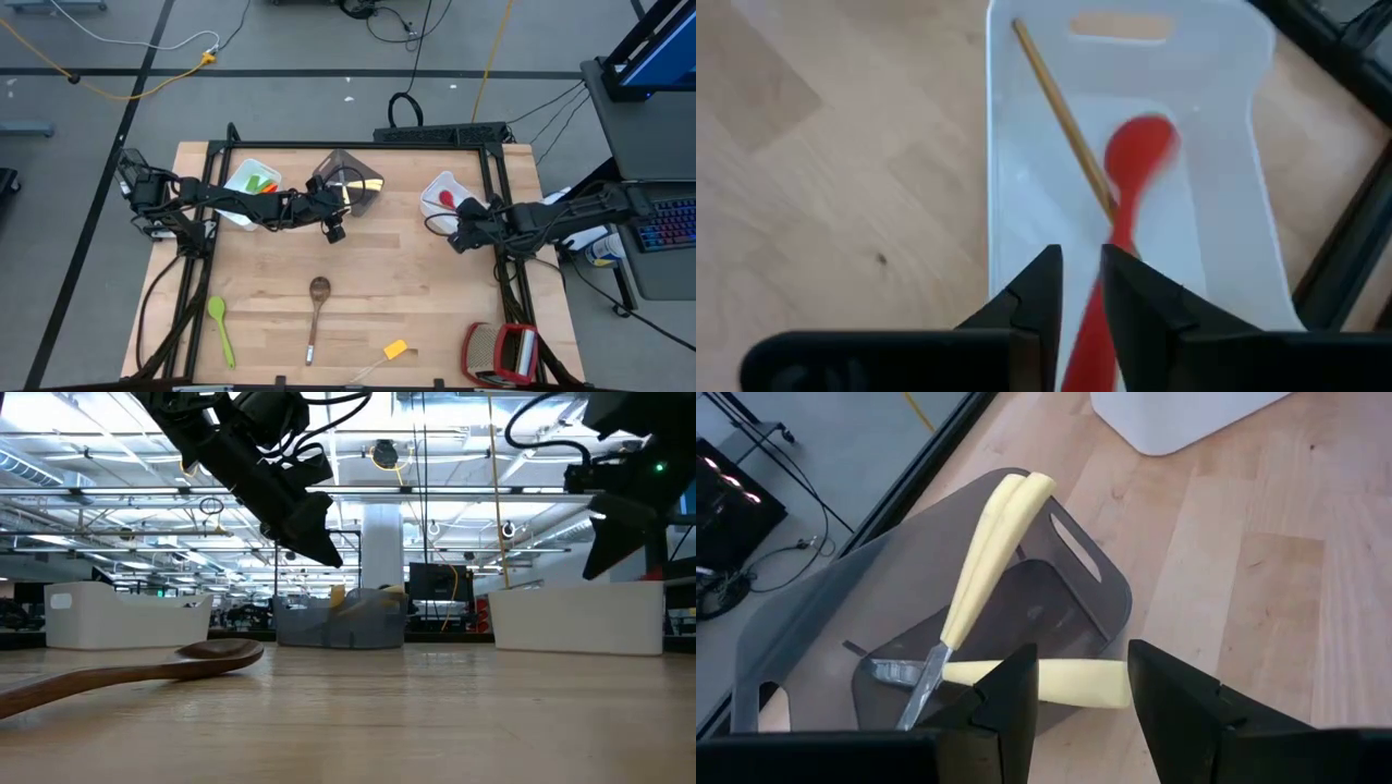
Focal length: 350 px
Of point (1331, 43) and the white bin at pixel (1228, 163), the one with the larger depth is point (1331, 43).
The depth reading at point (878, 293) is 19.1 centimeters.
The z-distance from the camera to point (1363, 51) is 27.2 centimeters.
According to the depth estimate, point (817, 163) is 20.5 centimeters from the camera.
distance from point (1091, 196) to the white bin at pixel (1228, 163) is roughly 8.3 centimeters
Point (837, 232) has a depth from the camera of 19.6 centimeters.
